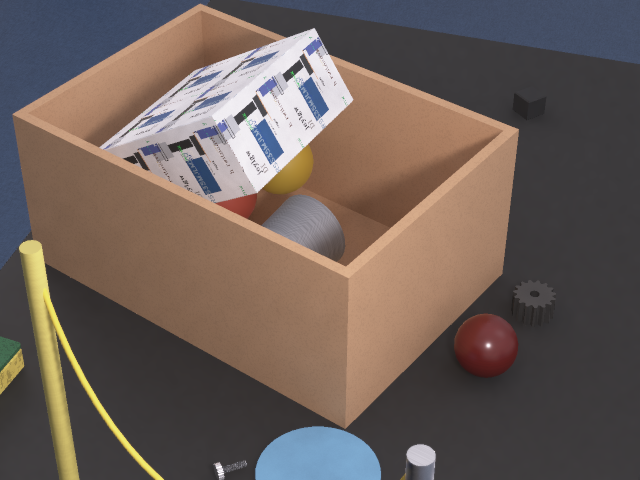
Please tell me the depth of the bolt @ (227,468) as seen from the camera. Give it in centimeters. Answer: 110.9 cm
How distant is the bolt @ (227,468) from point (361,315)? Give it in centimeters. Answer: 16.8 cm
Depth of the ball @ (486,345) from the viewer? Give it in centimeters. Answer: 116.9 cm
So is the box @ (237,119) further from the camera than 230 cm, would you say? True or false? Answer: false
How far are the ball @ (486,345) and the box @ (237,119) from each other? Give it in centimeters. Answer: 29.0 cm
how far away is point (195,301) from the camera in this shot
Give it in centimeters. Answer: 119.9 cm
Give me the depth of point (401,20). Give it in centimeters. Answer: 317.5 cm
